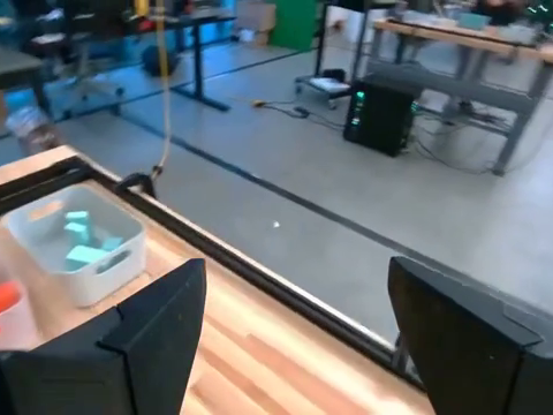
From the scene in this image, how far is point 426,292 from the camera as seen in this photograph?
0.086m

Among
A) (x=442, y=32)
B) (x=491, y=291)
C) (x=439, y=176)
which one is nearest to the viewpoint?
(x=491, y=291)

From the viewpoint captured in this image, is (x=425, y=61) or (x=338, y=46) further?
(x=338, y=46)

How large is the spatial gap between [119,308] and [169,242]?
0.614m

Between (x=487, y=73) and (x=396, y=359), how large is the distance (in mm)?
2889

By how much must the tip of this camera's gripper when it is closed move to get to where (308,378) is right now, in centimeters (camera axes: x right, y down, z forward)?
(3.3, 20.0, 36.8)

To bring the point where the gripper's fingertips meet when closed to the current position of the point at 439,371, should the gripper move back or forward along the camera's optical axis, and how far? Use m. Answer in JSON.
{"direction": "back", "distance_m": 0.027}

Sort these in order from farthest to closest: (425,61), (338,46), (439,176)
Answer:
(338,46) → (425,61) → (439,176)

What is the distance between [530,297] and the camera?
181.0cm

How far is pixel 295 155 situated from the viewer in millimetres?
2852

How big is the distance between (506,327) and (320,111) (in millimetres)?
3692

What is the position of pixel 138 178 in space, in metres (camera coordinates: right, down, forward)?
(-0.284, -0.061, 0.762)

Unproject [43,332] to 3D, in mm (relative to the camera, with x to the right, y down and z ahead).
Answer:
(-319, 170, 497)

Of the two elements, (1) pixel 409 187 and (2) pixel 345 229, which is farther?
(1) pixel 409 187

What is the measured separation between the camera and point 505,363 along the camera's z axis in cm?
6.3

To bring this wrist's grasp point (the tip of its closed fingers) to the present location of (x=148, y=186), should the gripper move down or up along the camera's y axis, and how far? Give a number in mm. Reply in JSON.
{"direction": "up", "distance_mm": 64}

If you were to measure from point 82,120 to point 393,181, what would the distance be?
2574mm

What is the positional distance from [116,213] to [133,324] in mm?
601

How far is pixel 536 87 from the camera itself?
8.232ft

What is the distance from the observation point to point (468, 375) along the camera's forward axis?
0.073 meters

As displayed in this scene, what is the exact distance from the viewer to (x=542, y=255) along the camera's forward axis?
6.813 ft

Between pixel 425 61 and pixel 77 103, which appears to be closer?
pixel 425 61

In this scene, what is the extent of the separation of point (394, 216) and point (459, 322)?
2315mm

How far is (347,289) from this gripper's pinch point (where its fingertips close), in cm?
172.5

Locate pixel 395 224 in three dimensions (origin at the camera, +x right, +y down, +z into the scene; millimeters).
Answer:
(702, 98, 2222)

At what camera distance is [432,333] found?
84 mm

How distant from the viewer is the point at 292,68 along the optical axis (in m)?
4.711
